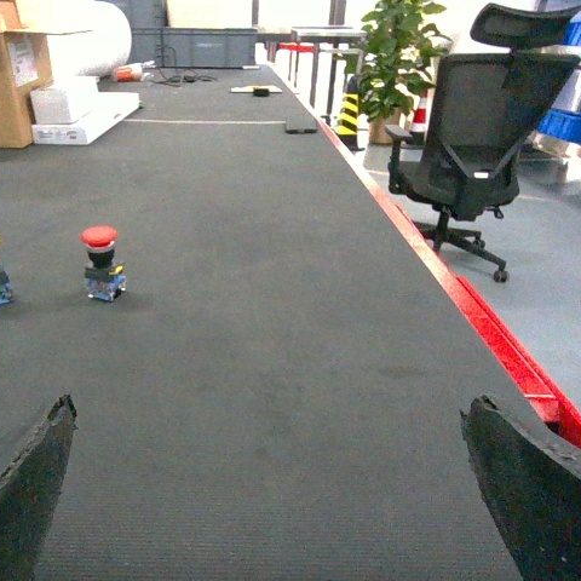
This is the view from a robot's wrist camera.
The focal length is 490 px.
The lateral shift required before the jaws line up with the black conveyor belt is 0.04 m to the right.
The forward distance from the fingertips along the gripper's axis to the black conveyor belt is 0.28 m.
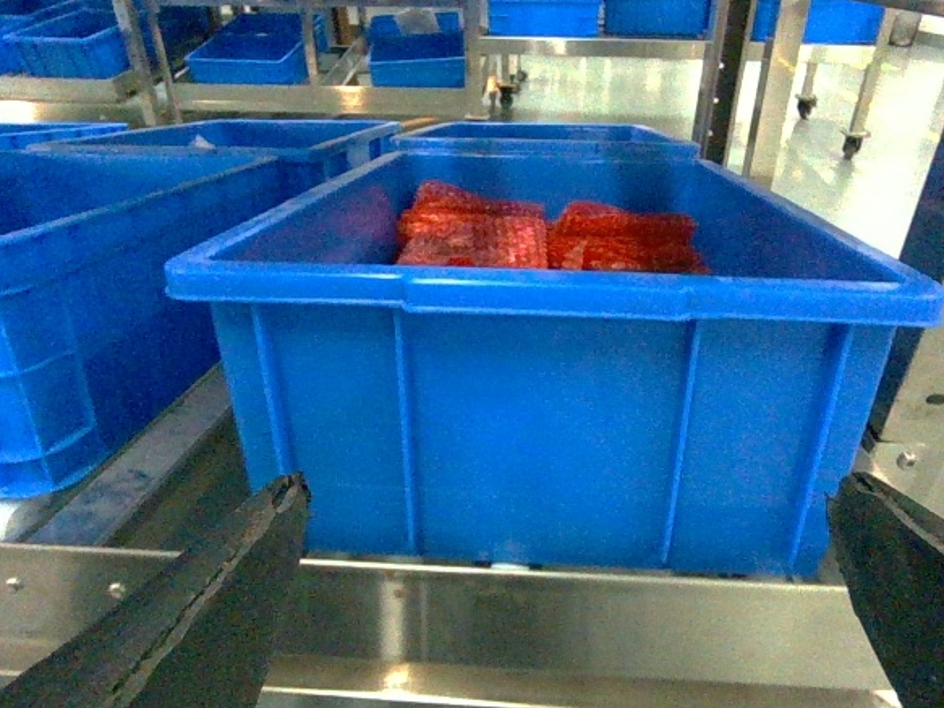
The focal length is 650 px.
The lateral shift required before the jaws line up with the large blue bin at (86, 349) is 0.28 m to the left.
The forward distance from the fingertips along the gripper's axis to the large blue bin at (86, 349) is 0.27 m.
